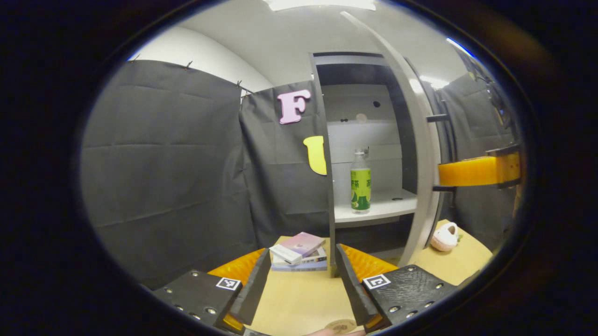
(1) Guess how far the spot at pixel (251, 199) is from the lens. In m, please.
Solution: approximately 1.127 m
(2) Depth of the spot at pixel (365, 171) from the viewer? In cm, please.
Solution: approximately 42.4 cm
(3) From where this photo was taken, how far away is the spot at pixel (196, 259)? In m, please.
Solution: approximately 0.581 m
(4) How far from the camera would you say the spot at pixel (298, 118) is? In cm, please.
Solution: approximately 111.6 cm
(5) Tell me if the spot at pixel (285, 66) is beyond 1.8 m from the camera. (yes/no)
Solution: yes
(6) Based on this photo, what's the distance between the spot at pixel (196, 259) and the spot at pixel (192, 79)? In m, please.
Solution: approximately 1.361 m
